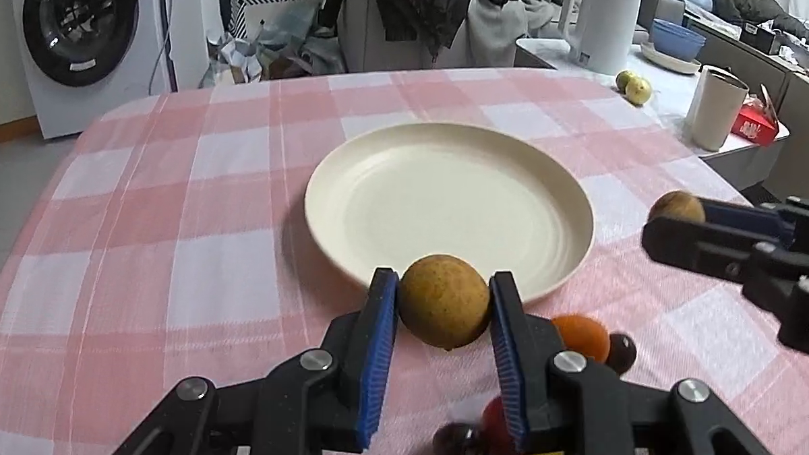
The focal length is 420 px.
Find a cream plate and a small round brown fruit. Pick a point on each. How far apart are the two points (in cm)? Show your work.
Cream plate: at (404, 194), depth ~ 31.0 cm
Small round brown fruit: at (441, 292), depth ~ 10.9 cm
Gap in the image plane ~ 3.3 cm
Depth gap = 31.0 - 10.9 = 20.1 cm
Total distance = sqrt(gap in the image plane**2 + depth gap**2) = sqrt(3.3**2 + 20.1**2) = 20.4 cm
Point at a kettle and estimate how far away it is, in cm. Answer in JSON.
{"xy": [602, 36], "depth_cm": 85.3}
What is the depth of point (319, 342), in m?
0.204
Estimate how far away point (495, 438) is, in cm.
15.5
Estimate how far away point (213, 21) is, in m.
1.310
